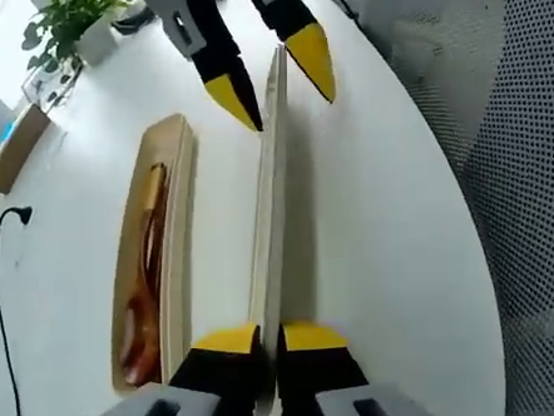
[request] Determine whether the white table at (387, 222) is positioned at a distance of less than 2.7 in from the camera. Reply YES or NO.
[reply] NO
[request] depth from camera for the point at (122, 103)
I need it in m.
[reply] 0.352 m
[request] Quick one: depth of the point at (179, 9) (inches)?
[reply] 5.0 in
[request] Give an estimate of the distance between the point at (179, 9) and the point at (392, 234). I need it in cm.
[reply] 19.3 cm
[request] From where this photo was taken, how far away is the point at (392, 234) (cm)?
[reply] 14.0 cm
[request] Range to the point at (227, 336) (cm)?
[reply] 8.8 cm
